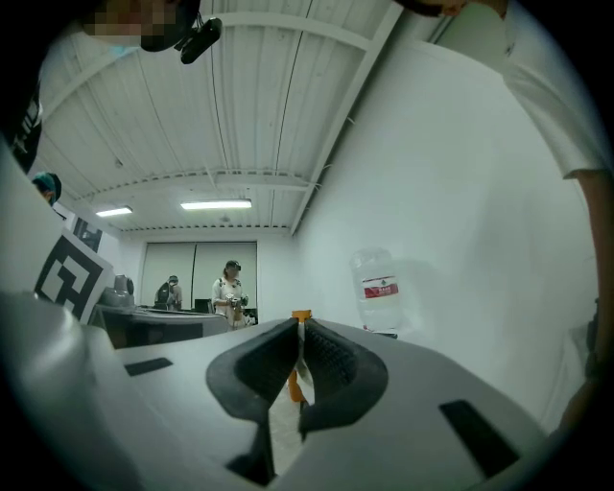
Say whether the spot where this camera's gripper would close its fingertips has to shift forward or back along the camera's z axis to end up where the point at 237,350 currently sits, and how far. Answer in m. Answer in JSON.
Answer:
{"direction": "back", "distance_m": 0.049}

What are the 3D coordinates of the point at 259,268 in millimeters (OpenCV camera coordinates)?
(-1139, 515, 3430)

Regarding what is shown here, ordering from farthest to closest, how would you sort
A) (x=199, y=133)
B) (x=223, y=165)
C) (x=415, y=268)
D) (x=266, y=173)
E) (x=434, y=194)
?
(x=266, y=173), (x=223, y=165), (x=199, y=133), (x=415, y=268), (x=434, y=194)

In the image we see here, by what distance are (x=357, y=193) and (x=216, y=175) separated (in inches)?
79.76

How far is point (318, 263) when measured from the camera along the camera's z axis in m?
2.28

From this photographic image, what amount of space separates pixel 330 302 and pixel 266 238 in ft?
8.22

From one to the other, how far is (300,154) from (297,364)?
86.55 inches

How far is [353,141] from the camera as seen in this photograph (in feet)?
4.22

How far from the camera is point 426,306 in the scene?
0.63 metres

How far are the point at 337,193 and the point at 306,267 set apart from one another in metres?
1.71

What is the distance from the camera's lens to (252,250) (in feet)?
12.09

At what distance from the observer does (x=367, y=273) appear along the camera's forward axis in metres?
0.77

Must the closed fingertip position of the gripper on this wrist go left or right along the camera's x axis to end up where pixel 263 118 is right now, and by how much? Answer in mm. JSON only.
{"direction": "left", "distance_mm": 462}

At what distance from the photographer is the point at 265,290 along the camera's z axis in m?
3.27

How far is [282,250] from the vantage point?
3.67m

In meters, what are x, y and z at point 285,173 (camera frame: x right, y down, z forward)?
(-0.323, -1.154, 2.104)

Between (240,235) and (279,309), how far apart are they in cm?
211.0

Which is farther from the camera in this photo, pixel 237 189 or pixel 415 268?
pixel 237 189

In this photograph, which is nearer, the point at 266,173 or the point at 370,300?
the point at 370,300

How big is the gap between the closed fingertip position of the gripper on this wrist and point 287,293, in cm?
338.9

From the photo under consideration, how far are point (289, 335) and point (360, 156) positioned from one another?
1.54 m

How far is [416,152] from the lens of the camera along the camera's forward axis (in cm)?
65.9

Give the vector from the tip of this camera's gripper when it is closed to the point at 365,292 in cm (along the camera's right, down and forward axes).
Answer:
(33.6, 20.4, 65.1)

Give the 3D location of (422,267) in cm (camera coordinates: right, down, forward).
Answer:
(65.6, 11.3, 68.6)

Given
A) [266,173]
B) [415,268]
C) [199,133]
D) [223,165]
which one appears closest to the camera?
[415,268]

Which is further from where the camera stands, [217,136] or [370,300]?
[217,136]

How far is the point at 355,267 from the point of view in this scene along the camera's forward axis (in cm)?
85.1
